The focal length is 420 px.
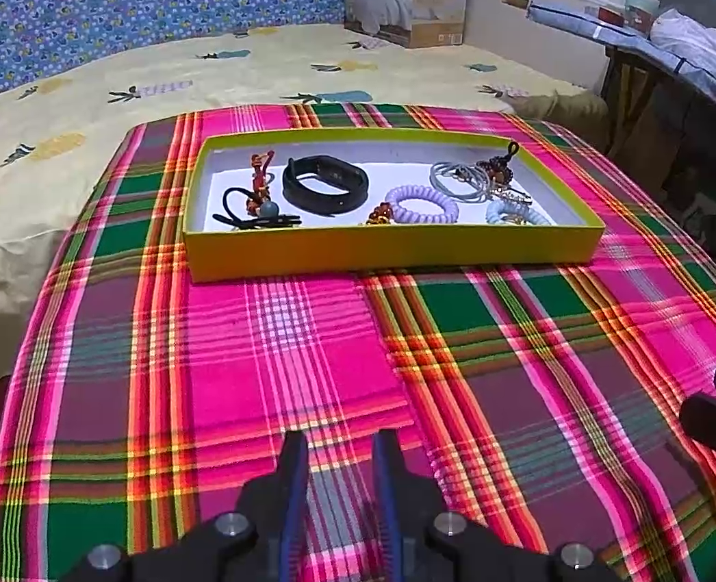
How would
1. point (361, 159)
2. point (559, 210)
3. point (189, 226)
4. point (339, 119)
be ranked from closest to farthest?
point (189, 226) → point (559, 210) → point (361, 159) → point (339, 119)

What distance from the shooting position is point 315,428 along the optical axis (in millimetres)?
170

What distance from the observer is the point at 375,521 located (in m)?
0.141

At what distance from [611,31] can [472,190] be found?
518mm

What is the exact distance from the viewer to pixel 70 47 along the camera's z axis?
3.060ft

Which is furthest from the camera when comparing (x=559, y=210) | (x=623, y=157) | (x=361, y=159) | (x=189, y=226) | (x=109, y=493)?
(x=623, y=157)

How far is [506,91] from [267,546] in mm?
1136

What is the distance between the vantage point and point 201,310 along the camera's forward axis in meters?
0.212

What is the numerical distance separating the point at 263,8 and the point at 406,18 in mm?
520

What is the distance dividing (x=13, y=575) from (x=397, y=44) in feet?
5.405

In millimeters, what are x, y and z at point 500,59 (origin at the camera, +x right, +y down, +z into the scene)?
(527, -859, 1321)

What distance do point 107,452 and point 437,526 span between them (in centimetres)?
14.4

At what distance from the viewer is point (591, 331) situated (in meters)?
0.233

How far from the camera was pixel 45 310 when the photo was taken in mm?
201

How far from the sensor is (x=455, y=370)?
20.1 cm

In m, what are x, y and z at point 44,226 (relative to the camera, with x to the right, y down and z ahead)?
(-0.373, -0.088, 0.401)

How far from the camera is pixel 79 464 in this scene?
0.454ft

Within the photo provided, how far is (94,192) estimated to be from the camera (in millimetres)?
304

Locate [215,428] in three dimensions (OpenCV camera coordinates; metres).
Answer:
(-0.060, 0.058, 0.164)

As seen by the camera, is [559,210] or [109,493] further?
[559,210]

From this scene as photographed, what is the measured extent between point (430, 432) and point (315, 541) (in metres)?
0.069

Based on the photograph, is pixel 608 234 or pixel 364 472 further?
pixel 608 234
